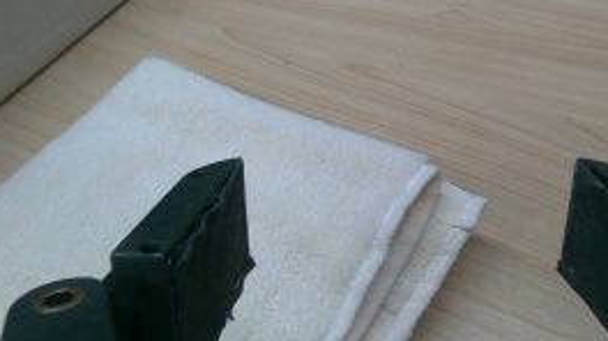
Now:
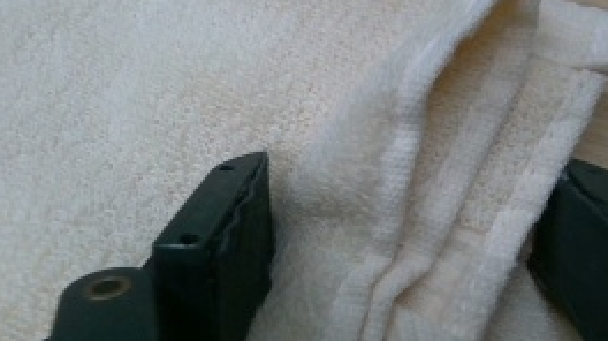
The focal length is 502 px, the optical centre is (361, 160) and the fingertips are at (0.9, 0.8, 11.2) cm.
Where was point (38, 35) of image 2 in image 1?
[142, 172]
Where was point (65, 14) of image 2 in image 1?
[160, 161]
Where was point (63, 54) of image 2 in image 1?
[155, 185]
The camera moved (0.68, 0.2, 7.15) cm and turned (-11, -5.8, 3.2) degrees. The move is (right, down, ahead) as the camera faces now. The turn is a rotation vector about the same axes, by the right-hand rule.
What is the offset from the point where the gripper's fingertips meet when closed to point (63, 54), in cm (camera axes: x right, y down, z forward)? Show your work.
Match in image 1: (155, 185)
Lens distortion: small
Corrected for the turn = (155, 185) rotated by (11, 5.8, -3.2) degrees = (210, 99)
Shift in x = 210 - 63 = 147 px
Pixels from centre = 210 - 361 = -151 px
Depth = (focal length × move right - pixels from centre × move ahead) / shift = (502 × 0.68 - (-151) × 7.15) / 147 = (341.36 - (-1079.65)) / 147 = 1421.01 / 147 = 9.7 cm
Right of the camera = (x - centre x) × depth / focal length = (63 - 361) × 9.7 / 502 = -5.8 cm
Down from the camera = (y - centre y) × depth / focal length = (54 - 160) × 9.7 / 502 = -2.0 cm
Offset = (right, down, depth) - fingertips = (-5.8, -2.0, 9.7) - (0.9, 0.8, 11.2) = (-6.7, -2.8, -1.5) cm
Would the fingertips close on that exact spot? no
